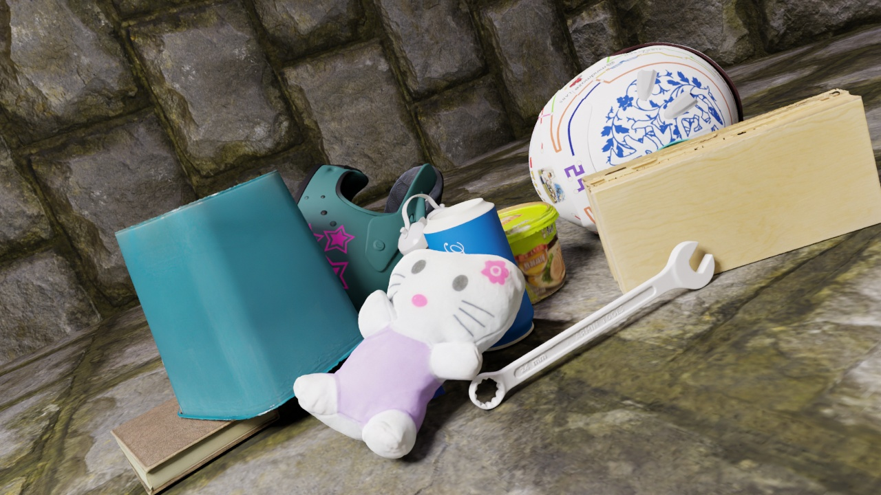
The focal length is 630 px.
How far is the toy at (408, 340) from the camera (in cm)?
55.5
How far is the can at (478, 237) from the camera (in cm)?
66.0
